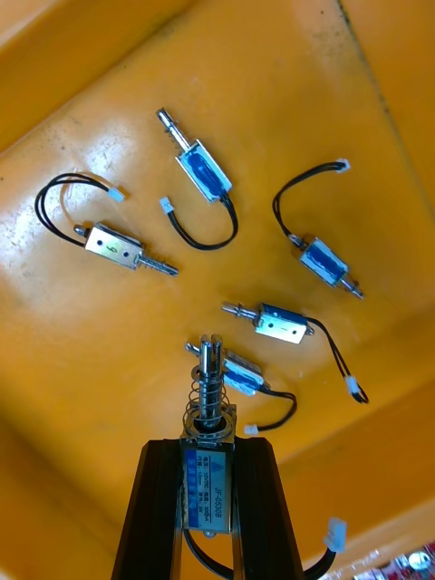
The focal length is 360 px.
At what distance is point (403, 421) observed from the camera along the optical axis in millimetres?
234

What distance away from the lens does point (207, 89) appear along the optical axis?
18.2 centimetres

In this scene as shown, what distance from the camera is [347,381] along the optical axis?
0.188 m

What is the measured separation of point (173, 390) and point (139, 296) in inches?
2.72

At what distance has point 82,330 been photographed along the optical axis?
222mm

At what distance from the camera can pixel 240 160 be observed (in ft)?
0.636

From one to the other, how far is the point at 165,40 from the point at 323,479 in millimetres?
276

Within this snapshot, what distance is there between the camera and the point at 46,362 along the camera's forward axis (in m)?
0.228

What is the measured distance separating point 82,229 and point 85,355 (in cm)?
8.3

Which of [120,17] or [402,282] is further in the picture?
[402,282]

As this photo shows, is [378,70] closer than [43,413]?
Yes

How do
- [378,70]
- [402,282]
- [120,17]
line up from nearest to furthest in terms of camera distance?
[120,17] → [378,70] → [402,282]

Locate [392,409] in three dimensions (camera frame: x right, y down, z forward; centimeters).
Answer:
(12.8, 8.9, 24.5)

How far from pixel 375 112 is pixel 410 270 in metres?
0.094

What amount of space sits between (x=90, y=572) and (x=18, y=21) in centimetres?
30.8

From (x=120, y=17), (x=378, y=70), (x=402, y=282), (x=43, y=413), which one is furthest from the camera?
(x=43, y=413)

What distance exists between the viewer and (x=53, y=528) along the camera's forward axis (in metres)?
0.231

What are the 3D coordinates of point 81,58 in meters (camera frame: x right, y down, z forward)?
(-0.057, -0.100, 0.158)

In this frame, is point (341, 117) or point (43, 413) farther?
point (43, 413)

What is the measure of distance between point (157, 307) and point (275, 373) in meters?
0.090

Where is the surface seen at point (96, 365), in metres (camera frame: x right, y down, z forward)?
(-0.072, 0.055, 0.229)

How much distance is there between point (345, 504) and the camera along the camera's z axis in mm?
213

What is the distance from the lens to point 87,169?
0.633 ft
